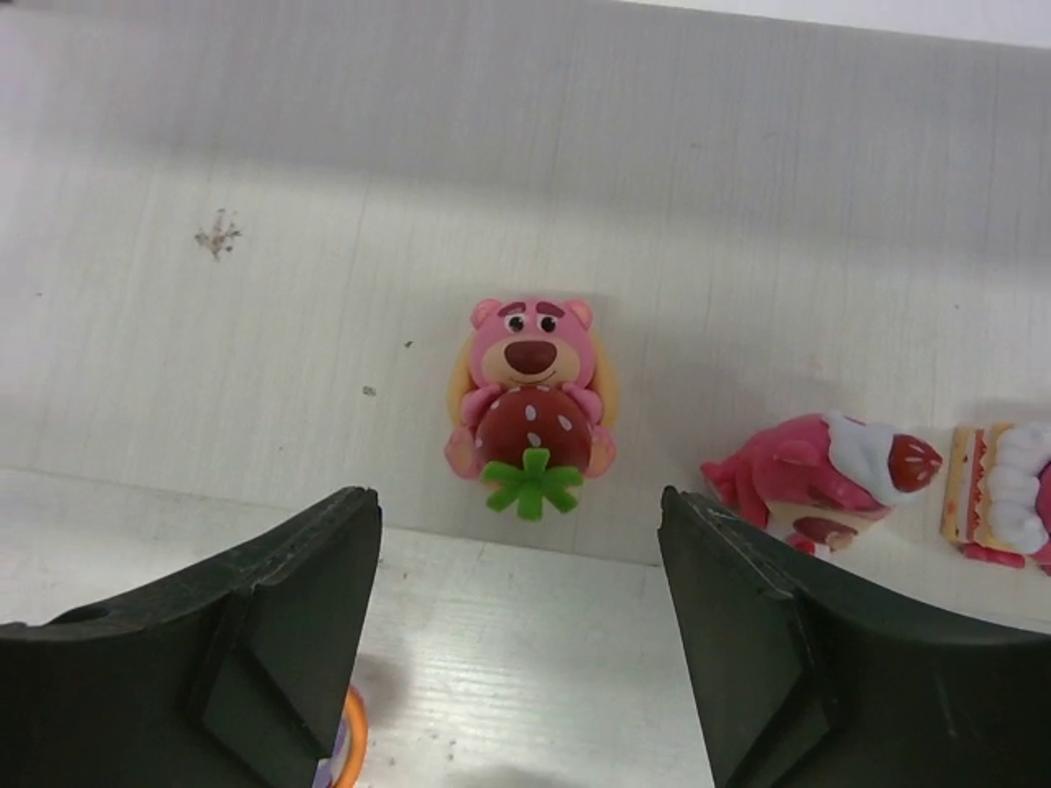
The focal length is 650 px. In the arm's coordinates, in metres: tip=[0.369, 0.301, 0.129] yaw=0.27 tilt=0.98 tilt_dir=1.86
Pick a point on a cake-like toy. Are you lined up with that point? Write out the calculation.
Cake-like toy: pixel (997, 491)
Going straight down, the gripper lands at: (511, 472)
Error right in the image ≈ 0.135 m
Error up in the image ≈ -0.005 m
Image right, in the arm's axes = (cos(yaw), sin(yaw)) = (cos(0.27), sin(0.27)) = (0.964, 0.267)
Image up, in the arm's axes = (-sin(yaw), cos(yaw)) = (-0.267, 0.964)
Move = error right * image right + error up * image up = 0.135 * (0.964, 0.267) + (-0.005) * (-0.267, 0.964) = (0.131, 0.031) m
New position = tip + move = (0.369, 0.301) + (0.131, 0.031) = (0.500, 0.332) m
Length of the move = sqrt(0.131^2 + 0.031^2) = 0.135 m
Lined up (within 0.02 m)? 0.135 >= 0.02, so no
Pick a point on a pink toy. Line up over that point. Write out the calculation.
Pink toy: pixel (815, 476)
Going straight down, the gripper lands at: (511, 472)
Error right in the image ≈ 0.074 m
Error up in the image ≈ -0.001 m
Image right, in the arm's axes = (cos(yaw), sin(yaw)) = (cos(0.27), sin(0.27)) = (0.964, 0.267)
Image up, in the arm's axes = (-sin(yaw), cos(yaw)) = (-0.267, 0.964)
Move = error right * image right + error up * image up = 0.074 * (0.964, 0.267) + (-0.001) * (-0.267, 0.964) = (0.072, 0.019) m
New position = tip + move = (0.369, 0.301) + (0.072, 0.019) = (0.441, 0.320) m
Length of the move = sqrt(0.072^2 + 0.019^2) = 0.074 m
Lined up before moving (within 0.02 m)? 0.074 >= 0.02, so no
